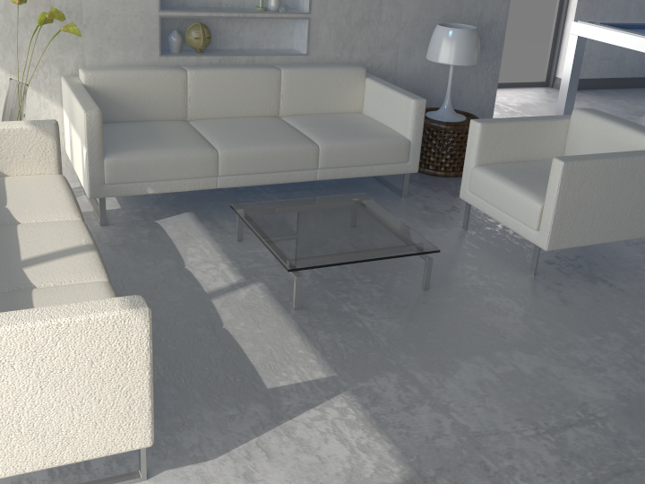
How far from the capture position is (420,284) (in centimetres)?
363

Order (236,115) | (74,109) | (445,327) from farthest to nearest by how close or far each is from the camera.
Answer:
(236,115) > (74,109) > (445,327)

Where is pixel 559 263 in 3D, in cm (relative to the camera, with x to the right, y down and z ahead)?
(119, 11, 395)

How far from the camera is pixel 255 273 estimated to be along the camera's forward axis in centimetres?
363

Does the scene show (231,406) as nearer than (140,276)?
Yes

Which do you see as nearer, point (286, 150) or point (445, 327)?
point (445, 327)

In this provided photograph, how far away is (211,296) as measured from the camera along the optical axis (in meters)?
3.40

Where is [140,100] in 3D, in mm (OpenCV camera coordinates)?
(-1011, -783, 4432)

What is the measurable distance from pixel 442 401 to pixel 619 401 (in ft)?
2.16

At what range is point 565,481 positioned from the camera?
7.93 feet

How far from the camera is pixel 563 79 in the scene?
6746mm

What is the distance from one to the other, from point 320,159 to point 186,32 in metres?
1.19

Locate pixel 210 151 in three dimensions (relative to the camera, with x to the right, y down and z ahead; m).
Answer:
(-0.58, -0.47, 4.09)

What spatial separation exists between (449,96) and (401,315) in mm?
2218

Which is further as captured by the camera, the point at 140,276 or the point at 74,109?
the point at 74,109

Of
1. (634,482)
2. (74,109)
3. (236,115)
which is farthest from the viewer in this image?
(236,115)

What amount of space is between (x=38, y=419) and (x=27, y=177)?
68.5 inches

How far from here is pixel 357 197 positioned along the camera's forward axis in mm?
4095

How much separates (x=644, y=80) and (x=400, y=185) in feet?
15.8

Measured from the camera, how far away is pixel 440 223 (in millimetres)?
4357

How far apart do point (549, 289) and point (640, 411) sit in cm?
96

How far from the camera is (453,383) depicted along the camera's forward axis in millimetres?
2889

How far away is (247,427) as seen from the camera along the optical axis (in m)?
2.57
